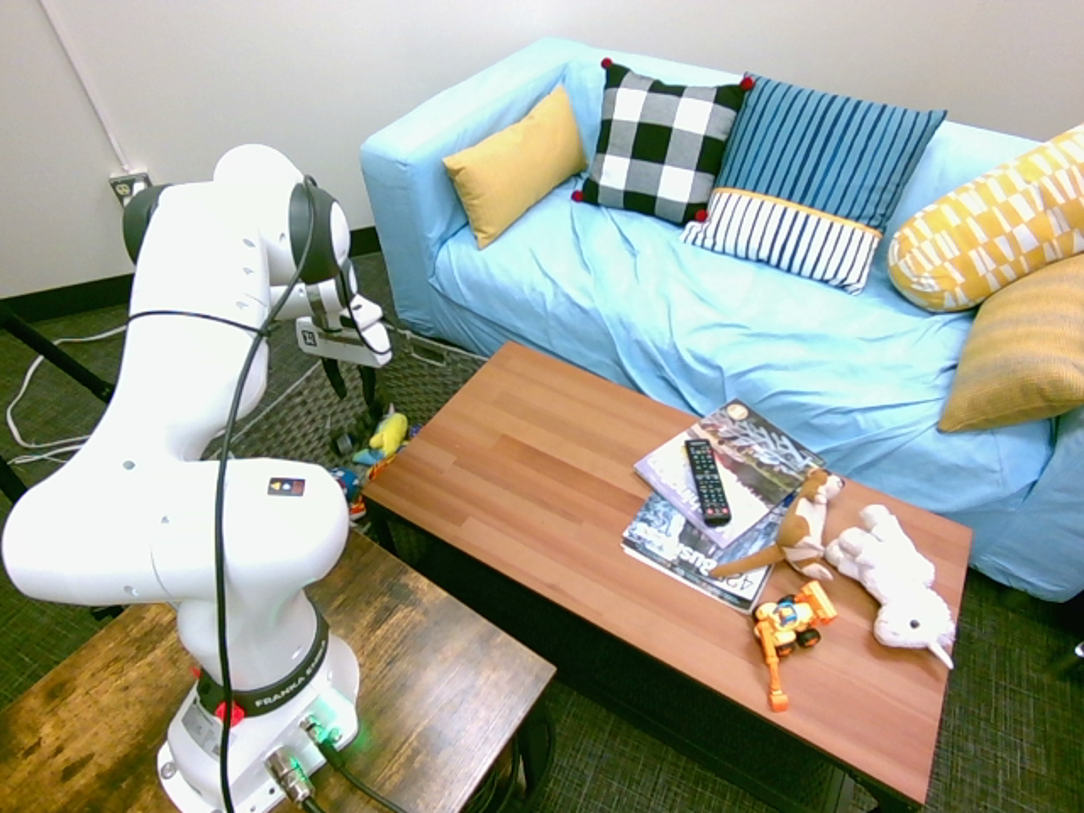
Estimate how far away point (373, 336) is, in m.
1.23
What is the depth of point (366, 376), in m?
1.30
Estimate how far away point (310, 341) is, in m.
1.30
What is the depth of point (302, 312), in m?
1.11
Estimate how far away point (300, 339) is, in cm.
131.4
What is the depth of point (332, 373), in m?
1.33
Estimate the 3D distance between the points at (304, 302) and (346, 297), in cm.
6.6
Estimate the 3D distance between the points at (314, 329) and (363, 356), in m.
0.11
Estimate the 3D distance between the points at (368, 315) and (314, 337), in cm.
14.6
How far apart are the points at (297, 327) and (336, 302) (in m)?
0.23
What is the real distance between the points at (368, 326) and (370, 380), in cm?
13.5
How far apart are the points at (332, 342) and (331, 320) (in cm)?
7.1
